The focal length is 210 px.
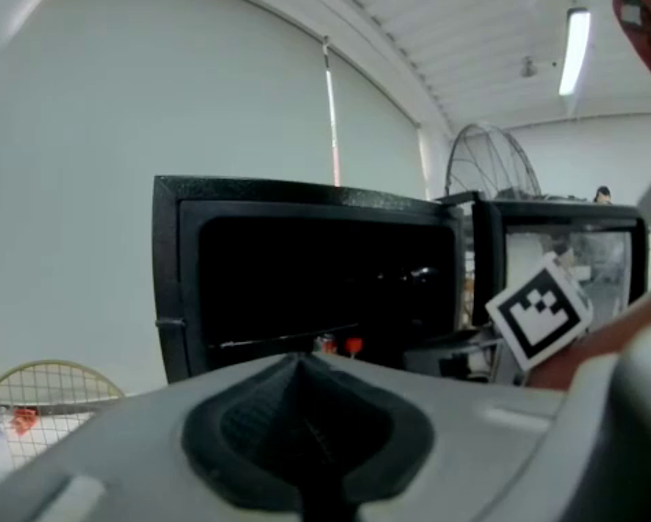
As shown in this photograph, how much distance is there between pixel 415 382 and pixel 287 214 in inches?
5.65

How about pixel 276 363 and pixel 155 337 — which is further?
pixel 155 337

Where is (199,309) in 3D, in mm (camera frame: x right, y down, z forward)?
(-96, 39, 140)

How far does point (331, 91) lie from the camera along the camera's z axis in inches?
47.96

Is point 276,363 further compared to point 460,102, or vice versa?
point 460,102

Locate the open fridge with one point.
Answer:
(312, 272)

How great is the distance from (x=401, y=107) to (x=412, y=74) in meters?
0.41

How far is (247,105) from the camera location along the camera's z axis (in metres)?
0.77

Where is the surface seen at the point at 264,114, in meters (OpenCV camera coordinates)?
(-0.277, -0.714, 0.841)

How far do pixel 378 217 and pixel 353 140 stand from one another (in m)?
1.42

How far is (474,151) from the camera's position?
2.88 meters

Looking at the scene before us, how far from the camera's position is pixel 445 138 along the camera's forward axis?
292.3 centimetres

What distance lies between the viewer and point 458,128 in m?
3.07

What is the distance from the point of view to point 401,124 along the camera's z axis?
2.06m

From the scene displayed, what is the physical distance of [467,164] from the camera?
2.91 meters

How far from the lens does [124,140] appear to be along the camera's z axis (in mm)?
434

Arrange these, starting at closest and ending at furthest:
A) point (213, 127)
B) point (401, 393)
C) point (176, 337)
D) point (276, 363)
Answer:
point (401, 393)
point (276, 363)
point (176, 337)
point (213, 127)

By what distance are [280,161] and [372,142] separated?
3.342 ft
